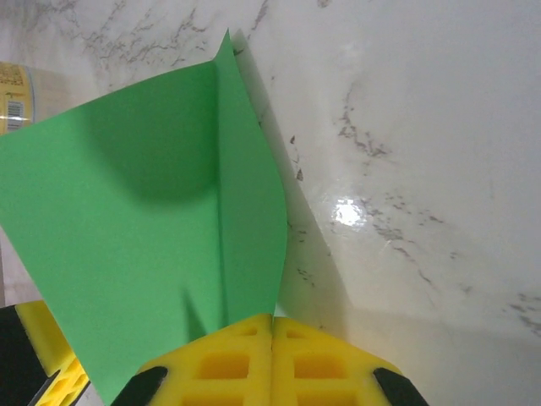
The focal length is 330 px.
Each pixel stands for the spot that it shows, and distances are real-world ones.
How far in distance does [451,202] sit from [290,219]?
0.043 meters

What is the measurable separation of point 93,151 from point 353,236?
0.077m

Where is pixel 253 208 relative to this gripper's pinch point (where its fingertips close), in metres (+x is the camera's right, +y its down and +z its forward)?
(-0.006, -0.035, 0.008)

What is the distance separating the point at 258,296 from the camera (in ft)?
0.337

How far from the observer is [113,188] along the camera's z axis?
101 mm

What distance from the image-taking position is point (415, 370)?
0.073 meters

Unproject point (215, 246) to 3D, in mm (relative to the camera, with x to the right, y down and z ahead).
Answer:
(-19, 14, 116)

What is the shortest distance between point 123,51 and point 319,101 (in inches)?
4.98

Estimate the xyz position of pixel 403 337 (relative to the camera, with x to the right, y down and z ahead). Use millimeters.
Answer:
(30, 30, 74)

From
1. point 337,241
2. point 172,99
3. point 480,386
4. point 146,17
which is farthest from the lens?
point 146,17

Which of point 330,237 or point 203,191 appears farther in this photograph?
point 203,191

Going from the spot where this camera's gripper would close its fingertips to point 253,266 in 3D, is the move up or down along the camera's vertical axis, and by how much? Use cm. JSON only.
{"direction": "up", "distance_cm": 1.7}

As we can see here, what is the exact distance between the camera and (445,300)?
0.222 feet

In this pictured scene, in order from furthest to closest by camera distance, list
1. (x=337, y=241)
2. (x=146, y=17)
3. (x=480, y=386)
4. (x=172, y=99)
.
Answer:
(x=146, y=17) > (x=172, y=99) > (x=337, y=241) > (x=480, y=386)

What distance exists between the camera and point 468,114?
0.063 metres

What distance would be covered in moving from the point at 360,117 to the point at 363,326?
50 mm

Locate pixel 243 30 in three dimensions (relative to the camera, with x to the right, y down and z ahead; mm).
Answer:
(-8, -55, 104)

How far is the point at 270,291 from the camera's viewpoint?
0.099 metres

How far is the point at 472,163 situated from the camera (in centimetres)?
6.3

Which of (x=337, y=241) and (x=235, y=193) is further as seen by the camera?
(x=235, y=193)

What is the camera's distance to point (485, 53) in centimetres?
6.0

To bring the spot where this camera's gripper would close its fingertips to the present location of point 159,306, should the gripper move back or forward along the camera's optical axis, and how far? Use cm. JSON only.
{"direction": "forward", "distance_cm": 2.0}

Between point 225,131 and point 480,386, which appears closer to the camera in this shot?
point 480,386

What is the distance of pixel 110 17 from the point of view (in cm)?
17.3

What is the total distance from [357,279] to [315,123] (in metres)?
0.041

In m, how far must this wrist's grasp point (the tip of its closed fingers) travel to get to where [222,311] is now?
0.030
